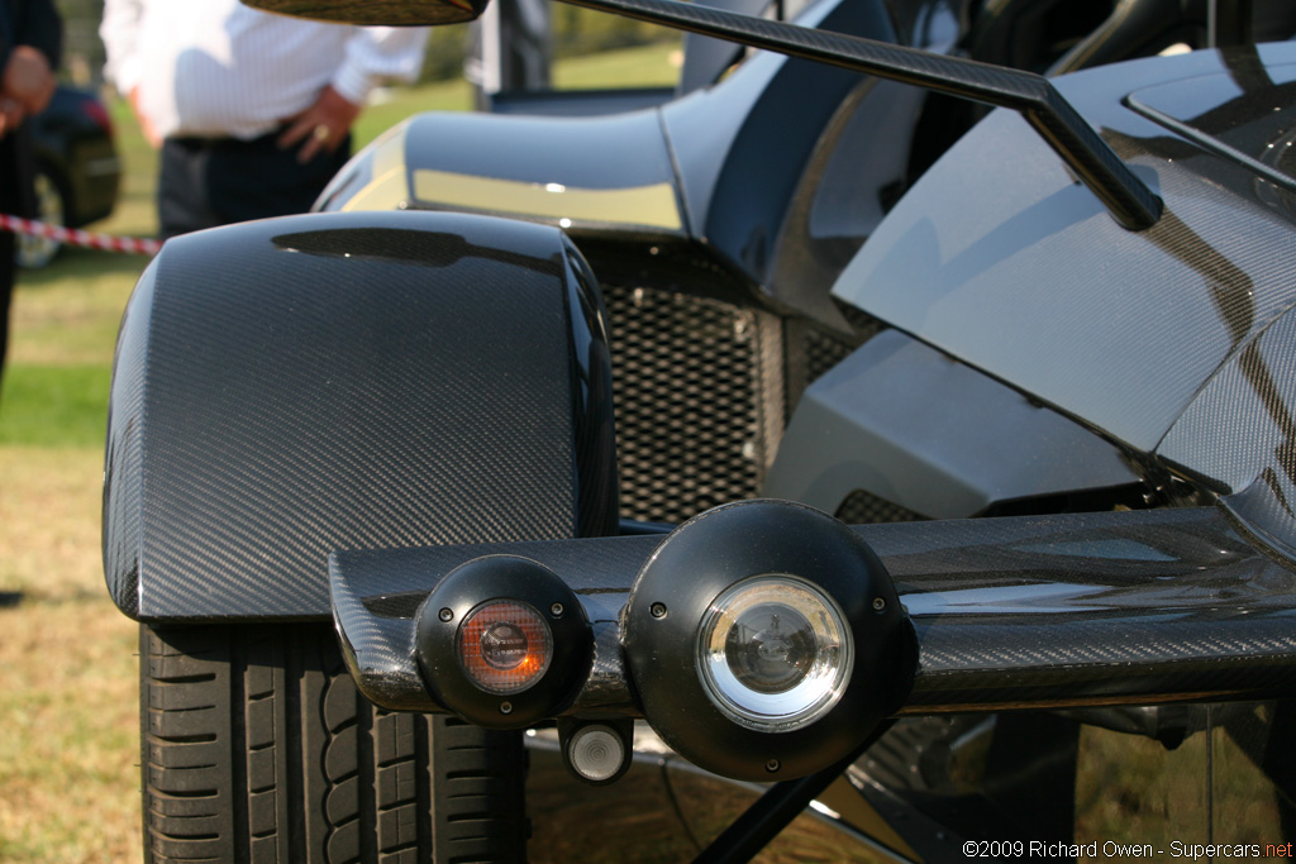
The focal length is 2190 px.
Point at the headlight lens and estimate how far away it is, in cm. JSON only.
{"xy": [773, 653], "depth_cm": 116.8}
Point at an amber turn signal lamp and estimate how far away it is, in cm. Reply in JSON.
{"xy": [503, 643], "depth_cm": 118.9}
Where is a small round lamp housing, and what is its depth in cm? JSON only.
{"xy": [767, 641], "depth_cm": 116.6}
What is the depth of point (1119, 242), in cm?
149.4
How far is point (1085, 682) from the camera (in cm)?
120.0
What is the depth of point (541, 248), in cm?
162.3
